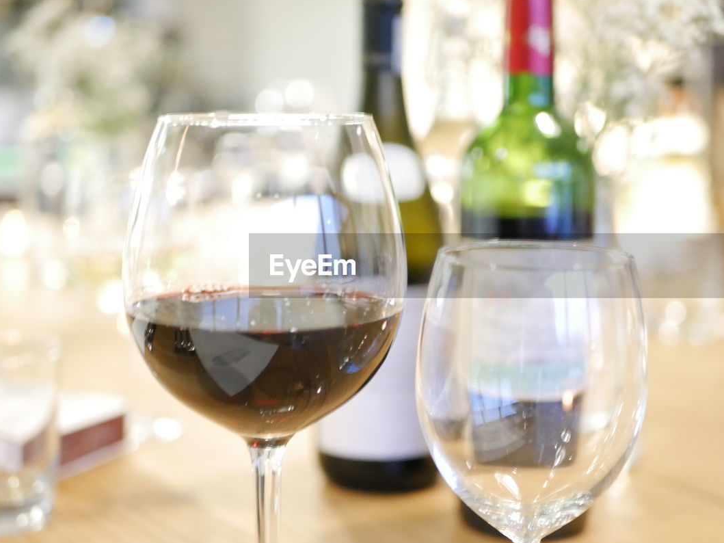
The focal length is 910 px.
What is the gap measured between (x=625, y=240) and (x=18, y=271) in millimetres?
1038

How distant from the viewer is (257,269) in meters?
0.45

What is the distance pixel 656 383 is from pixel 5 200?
14.8 ft

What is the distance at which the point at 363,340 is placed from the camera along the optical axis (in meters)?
0.47

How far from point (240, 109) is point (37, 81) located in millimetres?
3467

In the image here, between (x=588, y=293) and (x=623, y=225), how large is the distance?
101cm

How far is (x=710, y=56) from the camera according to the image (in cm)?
377

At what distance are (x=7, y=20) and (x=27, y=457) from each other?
201 inches

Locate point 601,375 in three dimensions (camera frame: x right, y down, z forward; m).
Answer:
(0.11, 0.05, 0.42)

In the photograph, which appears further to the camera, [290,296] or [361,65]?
[361,65]

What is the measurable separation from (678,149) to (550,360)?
1.46 meters

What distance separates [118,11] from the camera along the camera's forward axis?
539cm

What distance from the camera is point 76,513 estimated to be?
0.65m

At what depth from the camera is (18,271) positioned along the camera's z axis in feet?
5.33

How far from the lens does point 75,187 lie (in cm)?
121

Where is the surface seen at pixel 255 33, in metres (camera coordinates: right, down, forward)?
(-0.66, -1.48, 5.63)

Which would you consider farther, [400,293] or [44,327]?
[44,327]

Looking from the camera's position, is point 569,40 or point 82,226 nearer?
point 569,40

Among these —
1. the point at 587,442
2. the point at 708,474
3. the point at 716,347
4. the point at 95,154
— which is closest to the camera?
the point at 587,442

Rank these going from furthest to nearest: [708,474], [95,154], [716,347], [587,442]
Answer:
[95,154]
[716,347]
[708,474]
[587,442]

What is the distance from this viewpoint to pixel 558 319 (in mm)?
410

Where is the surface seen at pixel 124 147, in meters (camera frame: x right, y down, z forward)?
(-0.48, -0.25, 1.84)

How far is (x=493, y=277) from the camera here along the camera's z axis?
1.40 ft
